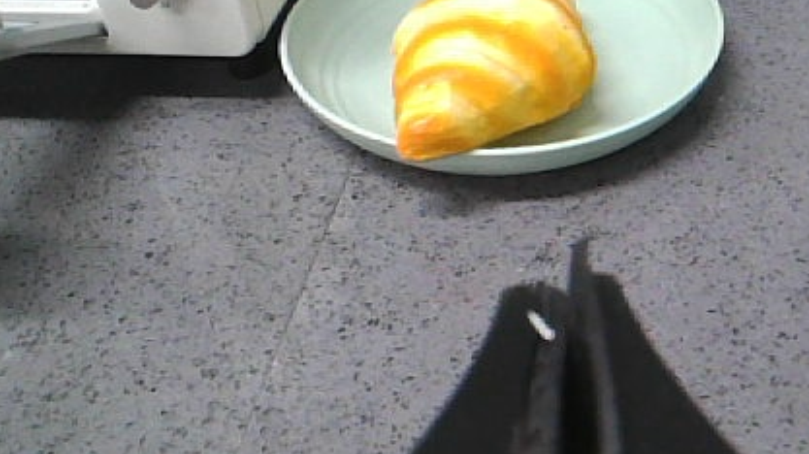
How far sideways must you move the gripper to be aligned with the plate at column 652, row 14 in m? No need to be exact. Estimate: 0.05m to the right.
The plate at column 652, row 14 — how far ahead of the fingertips along the approach axis in m? No need to be exact. Something like 0.34m.
Relative to where the hand is now, is the bread at column 493, row 53 left or right? For the bread at column 493, row 53, it's left.
From the camera, how far is the bread at column 493, row 53 in m? No need to be exact. That's 0.35m.
